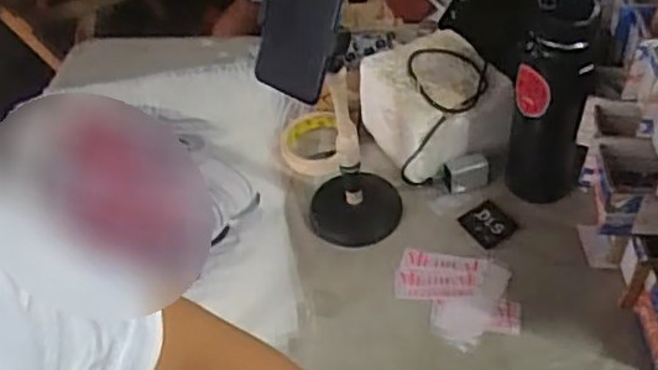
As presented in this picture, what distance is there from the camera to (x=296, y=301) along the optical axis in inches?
30.49

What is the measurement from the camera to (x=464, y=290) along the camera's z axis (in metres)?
0.783

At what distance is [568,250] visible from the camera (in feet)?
2.642

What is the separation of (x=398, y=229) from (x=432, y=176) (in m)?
0.083

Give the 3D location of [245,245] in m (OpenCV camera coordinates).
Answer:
(-0.094, 0.068, 0.838)

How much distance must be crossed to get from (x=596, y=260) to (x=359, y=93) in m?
0.372

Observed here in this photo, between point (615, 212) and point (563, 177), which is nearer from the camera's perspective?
point (615, 212)

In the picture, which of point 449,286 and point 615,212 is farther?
point 449,286

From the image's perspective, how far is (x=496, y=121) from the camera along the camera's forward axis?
2.772 ft

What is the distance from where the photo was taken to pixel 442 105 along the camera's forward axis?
0.831 meters

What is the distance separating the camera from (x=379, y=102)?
915mm

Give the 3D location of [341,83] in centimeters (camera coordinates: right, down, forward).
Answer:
(1.3, -10.2, 72.7)

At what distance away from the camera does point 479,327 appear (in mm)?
746

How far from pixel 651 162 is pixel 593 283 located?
0.150 meters

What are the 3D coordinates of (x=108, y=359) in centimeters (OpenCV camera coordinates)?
(-9.4, 7.4, 32.4)

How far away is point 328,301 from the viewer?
79.4 cm

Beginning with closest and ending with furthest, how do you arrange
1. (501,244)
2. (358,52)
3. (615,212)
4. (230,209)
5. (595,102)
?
(615,212) → (595,102) → (501,244) → (230,209) → (358,52)

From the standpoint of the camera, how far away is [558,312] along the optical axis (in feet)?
2.476

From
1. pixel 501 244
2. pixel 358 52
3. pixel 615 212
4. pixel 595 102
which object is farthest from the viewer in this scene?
pixel 358 52

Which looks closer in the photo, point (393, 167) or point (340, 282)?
point (340, 282)

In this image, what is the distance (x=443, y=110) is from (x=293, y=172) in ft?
0.729

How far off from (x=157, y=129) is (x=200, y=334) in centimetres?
67.2

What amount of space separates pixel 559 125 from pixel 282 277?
0.356 m
